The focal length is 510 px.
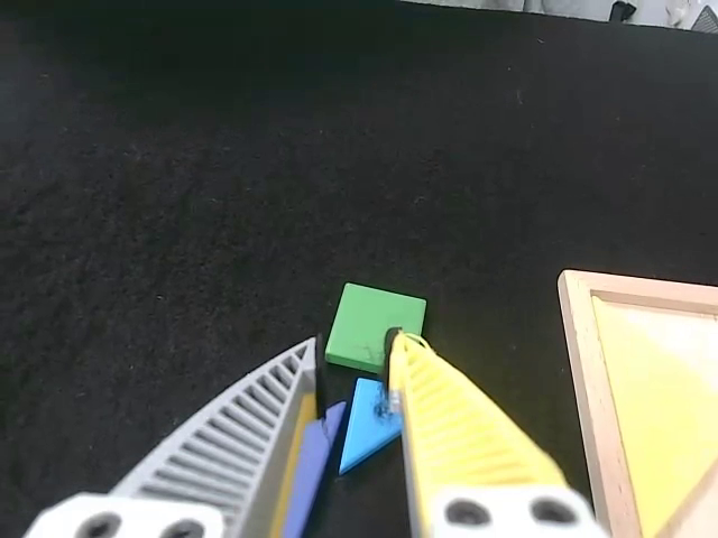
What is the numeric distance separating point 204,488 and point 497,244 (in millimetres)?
188

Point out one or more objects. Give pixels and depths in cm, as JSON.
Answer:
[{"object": "green square", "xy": [376, 325], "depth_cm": 20.1}, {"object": "yellow triangle", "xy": [662, 359], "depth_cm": 20.8}, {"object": "blue triangle", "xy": [365, 409], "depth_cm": 18.1}]

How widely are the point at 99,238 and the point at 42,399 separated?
7.5 cm

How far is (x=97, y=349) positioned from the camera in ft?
0.651

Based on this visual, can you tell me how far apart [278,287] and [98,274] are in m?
0.077

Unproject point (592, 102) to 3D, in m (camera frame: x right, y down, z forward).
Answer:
(0.149, -0.098, 0.311)

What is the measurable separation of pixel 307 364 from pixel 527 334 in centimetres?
12.5

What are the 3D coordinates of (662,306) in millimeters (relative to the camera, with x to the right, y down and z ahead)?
(136, 19, 221)

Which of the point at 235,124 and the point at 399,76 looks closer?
the point at 235,124

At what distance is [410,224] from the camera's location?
0.246 m

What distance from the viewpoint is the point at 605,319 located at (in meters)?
0.217

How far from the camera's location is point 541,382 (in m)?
0.201

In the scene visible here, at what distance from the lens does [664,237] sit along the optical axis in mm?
249

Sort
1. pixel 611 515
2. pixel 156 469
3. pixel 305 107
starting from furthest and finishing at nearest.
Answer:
pixel 305 107, pixel 611 515, pixel 156 469

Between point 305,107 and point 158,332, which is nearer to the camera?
point 158,332

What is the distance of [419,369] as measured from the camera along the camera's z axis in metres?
0.118

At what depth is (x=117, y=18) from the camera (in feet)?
1.105

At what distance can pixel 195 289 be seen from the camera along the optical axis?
0.217 m
